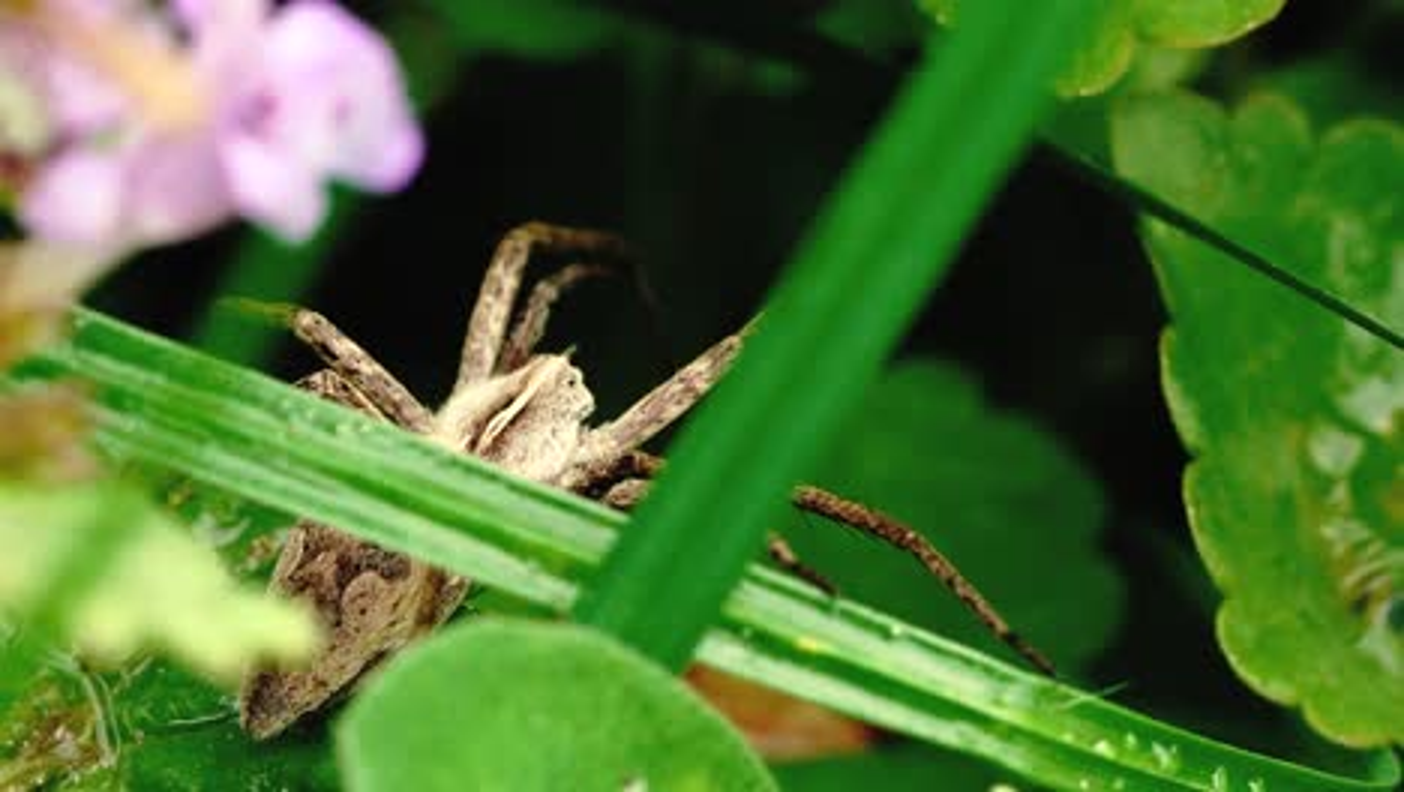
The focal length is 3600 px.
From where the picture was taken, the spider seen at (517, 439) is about 3.8 inches away.
